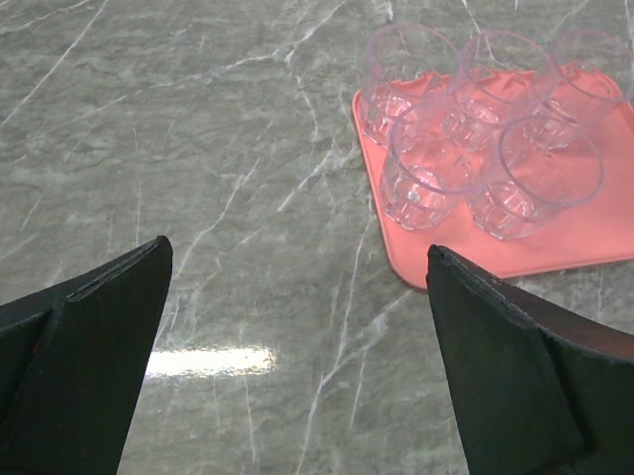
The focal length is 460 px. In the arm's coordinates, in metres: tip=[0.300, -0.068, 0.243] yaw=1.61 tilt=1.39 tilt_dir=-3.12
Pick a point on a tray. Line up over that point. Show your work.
Tray: at (626, 225)
Where the gripper would land: (277, 366)
Gap right in the picture ≈ 0.326 m
Gap up in the picture ≈ 0.133 m
Picture right, in the arm's axes = (cos(yaw), sin(yaw)) = (cos(1.61), sin(1.61)) = (-0.039, 0.999)
Picture up, in the arm's axes = (-sin(yaw), cos(yaw)) = (-0.999, -0.039)
Move = gap right × picture right + gap up × picture up = 0.326 × (-0.039, 0.999) + 0.133 × (-0.999, -0.039) = (-0.146, 0.320) m
Goal = tip + move = (0.300, -0.068) + (-0.146, 0.320) = (0.154, 0.252) m
Length of the move = √((-0.146)² + 0.320²) = 0.352 m
Lined up before the move (within 0.02 m)? 0.352 ≥ 0.02, so no
